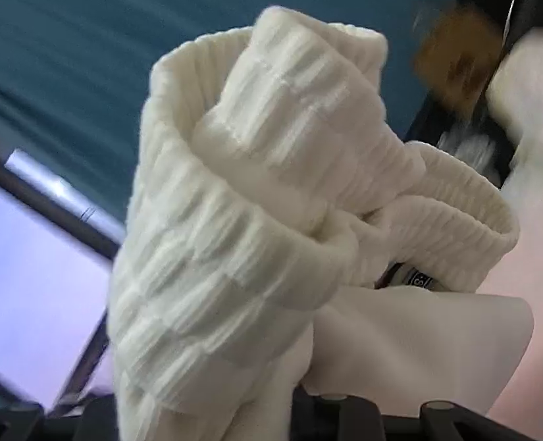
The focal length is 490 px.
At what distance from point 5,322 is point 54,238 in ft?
1.586

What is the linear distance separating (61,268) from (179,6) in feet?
4.006

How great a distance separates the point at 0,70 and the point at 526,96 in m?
1.915

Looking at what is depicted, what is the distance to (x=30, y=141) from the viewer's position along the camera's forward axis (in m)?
1.719

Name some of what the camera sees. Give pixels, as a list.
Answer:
- window (22,271)

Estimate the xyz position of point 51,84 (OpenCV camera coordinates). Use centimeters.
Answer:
(-85.4, -55.5, 175.2)

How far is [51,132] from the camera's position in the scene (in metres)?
1.736

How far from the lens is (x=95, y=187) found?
170.3cm

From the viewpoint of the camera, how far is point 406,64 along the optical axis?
1.806 metres

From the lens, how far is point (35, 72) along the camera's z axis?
5.740 feet

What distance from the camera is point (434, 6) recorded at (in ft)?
5.896

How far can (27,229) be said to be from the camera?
6.597 feet

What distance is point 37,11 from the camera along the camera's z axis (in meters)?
1.757

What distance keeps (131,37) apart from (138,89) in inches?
8.71

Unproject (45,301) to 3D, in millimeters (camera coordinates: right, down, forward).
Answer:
(-1011, 355, 2015)
